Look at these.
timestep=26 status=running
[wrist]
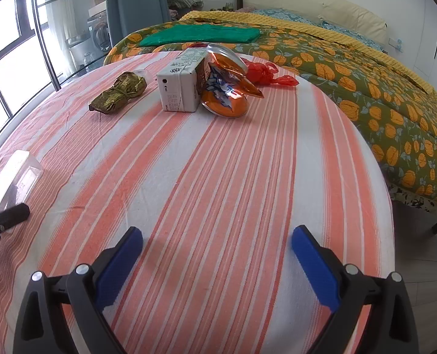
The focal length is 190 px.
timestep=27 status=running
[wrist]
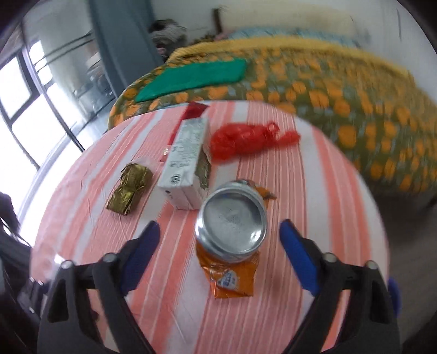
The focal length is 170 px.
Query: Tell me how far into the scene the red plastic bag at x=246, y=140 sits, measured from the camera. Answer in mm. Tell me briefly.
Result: About 211 mm from the camera.
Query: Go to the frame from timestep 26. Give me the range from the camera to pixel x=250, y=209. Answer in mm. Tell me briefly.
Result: It's about 125 mm away.
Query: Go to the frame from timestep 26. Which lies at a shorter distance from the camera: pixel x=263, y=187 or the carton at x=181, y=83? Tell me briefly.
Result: Pixel x=263, y=187.
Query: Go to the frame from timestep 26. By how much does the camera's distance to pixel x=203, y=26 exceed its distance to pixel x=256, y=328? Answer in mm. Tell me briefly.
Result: Pixel x=203, y=26 is 463 mm farther back.
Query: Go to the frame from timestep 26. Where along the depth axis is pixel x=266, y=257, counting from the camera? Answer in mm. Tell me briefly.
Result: Its depth is about 104 mm.
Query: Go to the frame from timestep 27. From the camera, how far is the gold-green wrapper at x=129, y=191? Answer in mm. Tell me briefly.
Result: Approximately 205 mm.
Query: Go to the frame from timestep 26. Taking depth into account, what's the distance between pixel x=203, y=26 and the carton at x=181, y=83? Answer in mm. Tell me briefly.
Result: I get 606 mm.
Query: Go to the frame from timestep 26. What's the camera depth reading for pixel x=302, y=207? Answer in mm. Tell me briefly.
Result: 125 mm, roughly.
